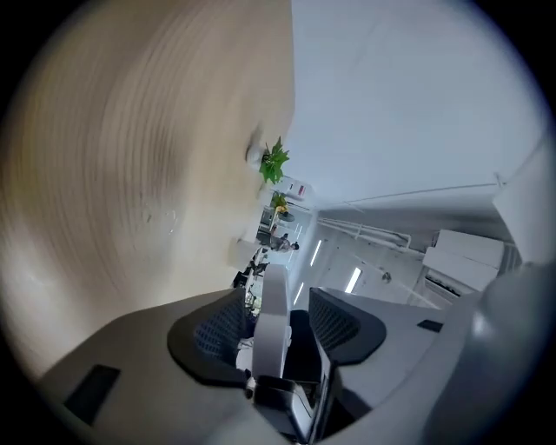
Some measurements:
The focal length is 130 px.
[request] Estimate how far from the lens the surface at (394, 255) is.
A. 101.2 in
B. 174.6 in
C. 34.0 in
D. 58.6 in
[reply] A
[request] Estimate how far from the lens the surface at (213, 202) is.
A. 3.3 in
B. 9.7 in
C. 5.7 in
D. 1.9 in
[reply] B
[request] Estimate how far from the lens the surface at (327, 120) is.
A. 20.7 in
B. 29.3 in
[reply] B
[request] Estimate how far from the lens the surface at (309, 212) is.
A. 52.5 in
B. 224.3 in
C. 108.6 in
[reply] B
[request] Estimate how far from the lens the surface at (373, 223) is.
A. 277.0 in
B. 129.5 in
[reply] B
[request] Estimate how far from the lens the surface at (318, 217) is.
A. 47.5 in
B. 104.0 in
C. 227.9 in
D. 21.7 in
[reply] C
